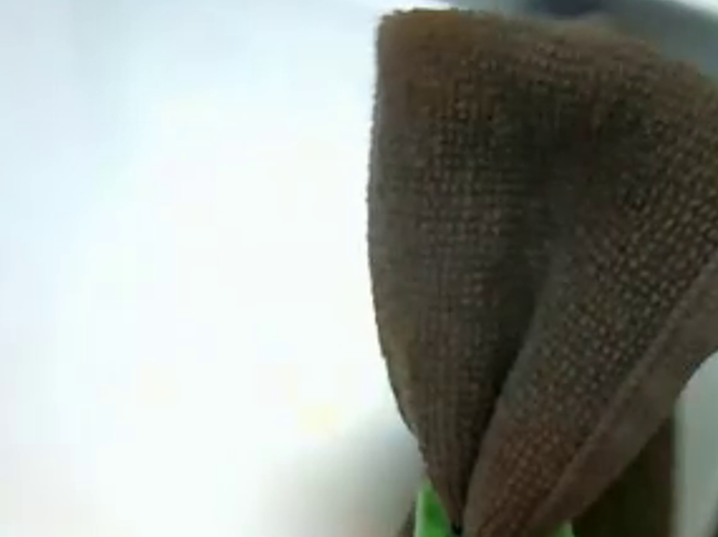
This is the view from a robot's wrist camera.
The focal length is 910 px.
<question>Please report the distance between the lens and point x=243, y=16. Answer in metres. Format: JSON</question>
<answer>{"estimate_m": 0.217}</answer>
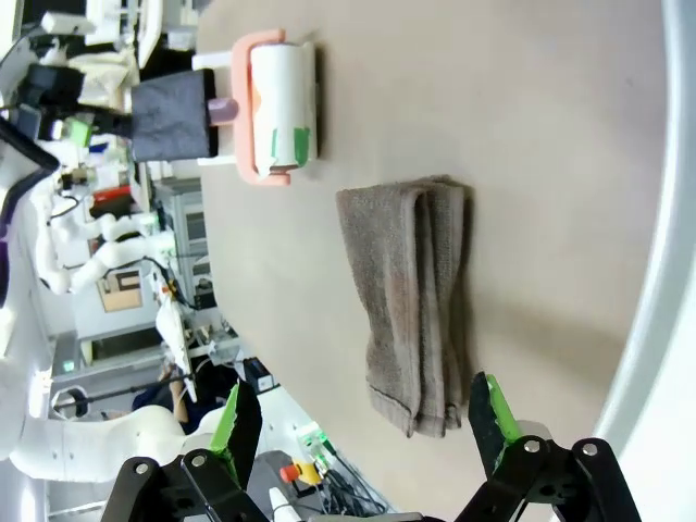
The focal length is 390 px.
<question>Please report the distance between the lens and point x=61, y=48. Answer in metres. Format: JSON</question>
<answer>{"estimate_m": 0.312}</answer>
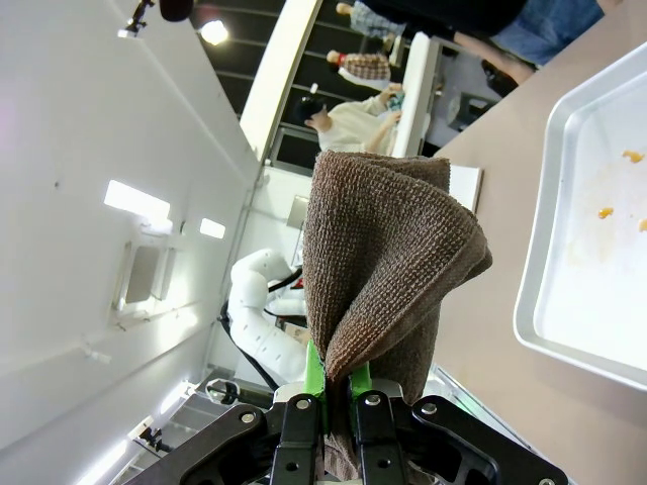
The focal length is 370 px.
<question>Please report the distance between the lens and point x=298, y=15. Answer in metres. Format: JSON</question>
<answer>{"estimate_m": 5.534}</answer>
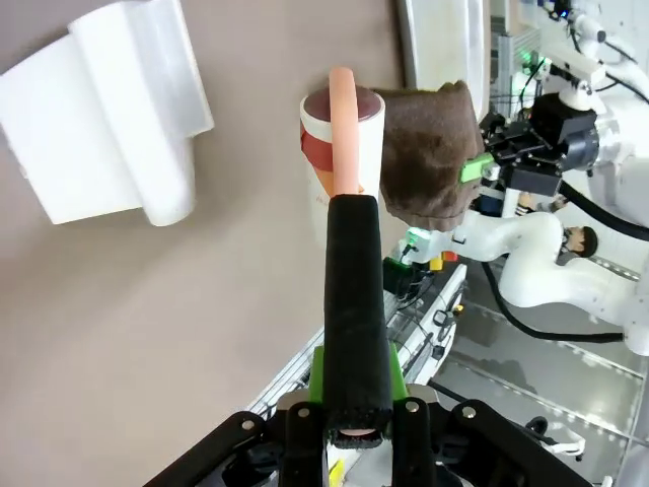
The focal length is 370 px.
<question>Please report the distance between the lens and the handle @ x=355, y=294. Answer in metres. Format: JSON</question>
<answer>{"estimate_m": 0.112}</answer>
